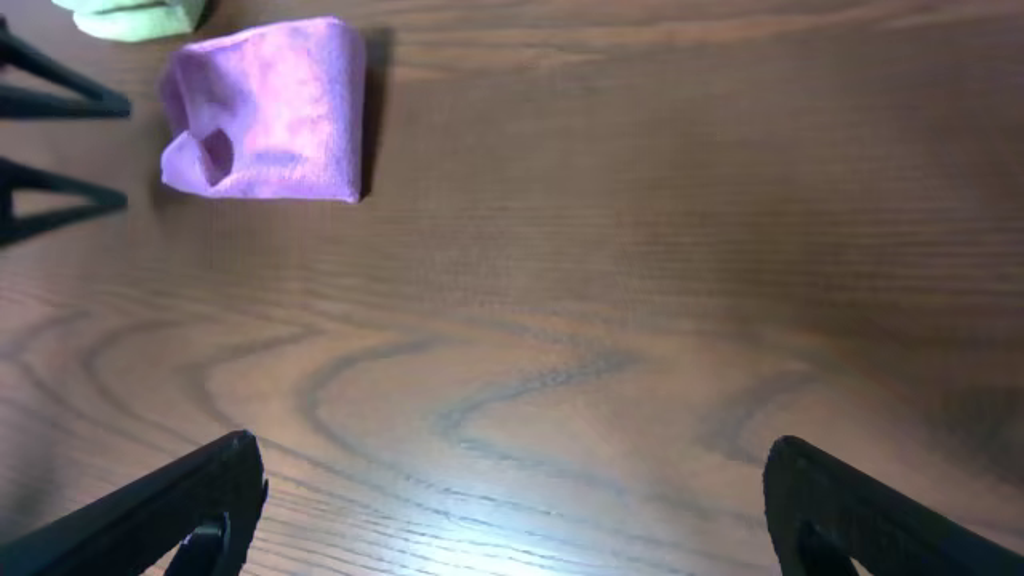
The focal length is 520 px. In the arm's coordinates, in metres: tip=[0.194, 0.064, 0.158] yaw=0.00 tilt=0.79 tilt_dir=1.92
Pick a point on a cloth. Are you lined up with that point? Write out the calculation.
Cloth: pixel (261, 87)
Going straight down, the gripper lands at: (624, 459)
Error right in the picture ≈ -0.223 m
Error up in the picture ≈ 0.238 m
Picture right, in the arm's axes = (cos(yaw), sin(yaw)) = (cos(0.00), sin(0.00)) = (1.000, 0.000)
Picture up, in the arm's axes = (-sin(yaw), cos(yaw)) = (0.000, 1.000)
Move = error right · picture right + error up · picture up = -0.223 · (1.000, 0.000) + 0.238 · (0.000, 1.000) = (-0.223, 0.238) m
New position = tip + move = (0.194, 0.064) + (-0.223, 0.238) = (-0.029, 0.302) m
Distance to move = √((-0.223)² + 0.238²) = 0.326 m
Lined up (within 0.02 m)? 0.326 ≥ 0.02, so no
